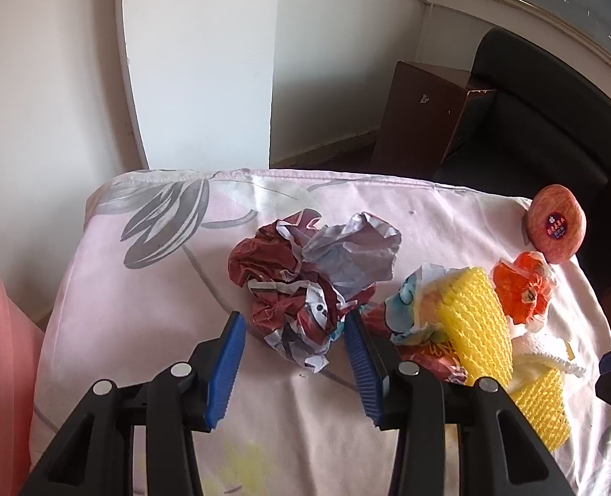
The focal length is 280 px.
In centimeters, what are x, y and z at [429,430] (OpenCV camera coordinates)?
(3.0, 4.4, 5.0)

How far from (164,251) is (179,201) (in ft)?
0.137

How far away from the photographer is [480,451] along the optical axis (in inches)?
1.73

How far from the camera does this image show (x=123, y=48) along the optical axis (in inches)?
10.35

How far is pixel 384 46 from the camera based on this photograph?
904 mm

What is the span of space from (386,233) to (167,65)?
1.384 feet

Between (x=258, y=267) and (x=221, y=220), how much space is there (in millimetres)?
64

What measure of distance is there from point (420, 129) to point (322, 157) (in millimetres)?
602

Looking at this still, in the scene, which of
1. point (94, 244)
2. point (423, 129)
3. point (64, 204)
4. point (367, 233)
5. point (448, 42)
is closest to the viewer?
point (367, 233)

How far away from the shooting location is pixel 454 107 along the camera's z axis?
464 millimetres

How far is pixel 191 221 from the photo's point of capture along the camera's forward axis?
0.184 metres

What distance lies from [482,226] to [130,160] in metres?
0.612

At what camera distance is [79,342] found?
0.113 m

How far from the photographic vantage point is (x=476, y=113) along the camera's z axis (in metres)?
0.580

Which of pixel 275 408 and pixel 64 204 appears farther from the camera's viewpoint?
pixel 64 204

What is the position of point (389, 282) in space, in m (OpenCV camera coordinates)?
(0.055, 0.023, 0.175)

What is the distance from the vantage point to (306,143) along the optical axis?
3.363 ft

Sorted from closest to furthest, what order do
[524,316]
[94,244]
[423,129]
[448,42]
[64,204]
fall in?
1. [524,316]
2. [94,244]
3. [64,204]
4. [423,129]
5. [448,42]

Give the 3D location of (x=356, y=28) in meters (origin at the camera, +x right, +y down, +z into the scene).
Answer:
(0.191, -0.795, 0.755)

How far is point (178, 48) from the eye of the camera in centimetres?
30.8

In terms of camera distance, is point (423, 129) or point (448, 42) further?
point (448, 42)

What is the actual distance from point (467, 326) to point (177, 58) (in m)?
0.478
